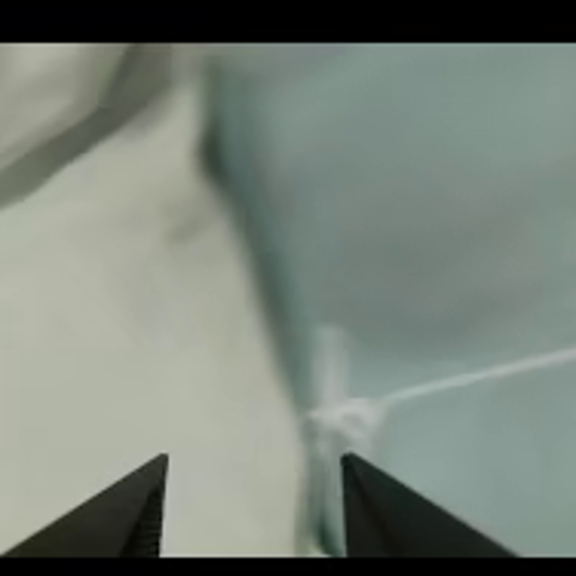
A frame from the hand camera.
1. distance from camera to the spot at [341, 105] in centimeters? Answer in JSON.
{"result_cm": 20.7}
2. distance from camera to the spot at [117, 375] in centimeters? Answer in JSON.
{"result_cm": 28.1}
3. distance from camera to the spot at [258, 246] in centimeters? Answer in JSON.
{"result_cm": 23.3}
4. distance from camera to the spot at [191, 402] in centimeters? Answer in JSON.
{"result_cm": 26.4}
5. distance from camera to the spot at [418, 485] in centimeters? Answer in JSON.
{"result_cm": 22.3}
6. distance from camera to the spot at [38, 194] in centimeters? Answer in JSON.
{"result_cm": 28.1}
